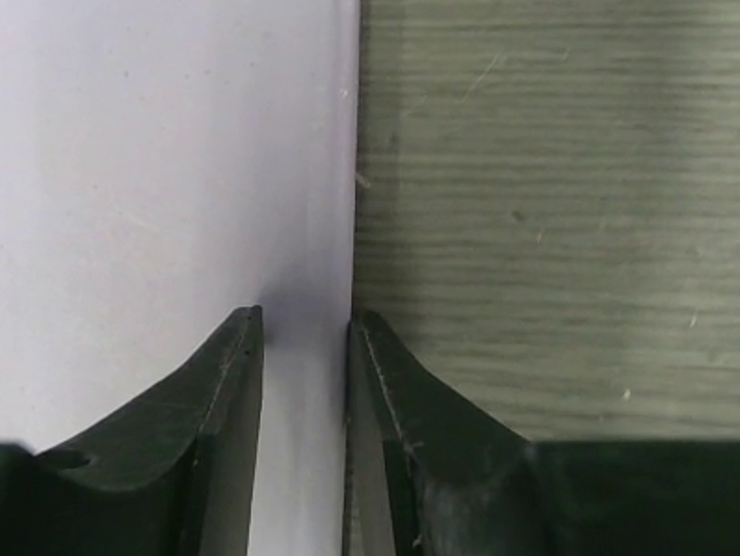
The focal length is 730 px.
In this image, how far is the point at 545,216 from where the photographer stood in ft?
0.474

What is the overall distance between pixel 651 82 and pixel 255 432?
0.330 ft

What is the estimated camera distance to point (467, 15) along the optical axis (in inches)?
5.47

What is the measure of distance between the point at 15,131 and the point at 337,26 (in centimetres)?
7.2

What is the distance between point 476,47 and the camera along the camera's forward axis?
14.0 cm

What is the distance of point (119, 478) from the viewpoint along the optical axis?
2.55 inches

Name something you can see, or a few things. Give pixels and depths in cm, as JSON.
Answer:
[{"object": "tray", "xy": [10, 121], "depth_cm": 14.8}]

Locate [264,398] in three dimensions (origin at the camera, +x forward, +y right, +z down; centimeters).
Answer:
(15.5, -2.2, 2.5)

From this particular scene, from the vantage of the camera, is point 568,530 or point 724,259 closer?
point 568,530

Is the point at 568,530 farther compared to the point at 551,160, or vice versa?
the point at 551,160

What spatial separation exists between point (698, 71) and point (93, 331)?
0.132 m

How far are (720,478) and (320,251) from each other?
11.7cm

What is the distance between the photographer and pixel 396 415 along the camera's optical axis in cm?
9.2

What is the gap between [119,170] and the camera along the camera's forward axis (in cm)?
14.8

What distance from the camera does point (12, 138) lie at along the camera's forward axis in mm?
149

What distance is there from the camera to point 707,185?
0.141 m

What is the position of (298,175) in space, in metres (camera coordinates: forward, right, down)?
(0.145, -0.014, -0.021)

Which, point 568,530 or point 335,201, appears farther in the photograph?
point 335,201
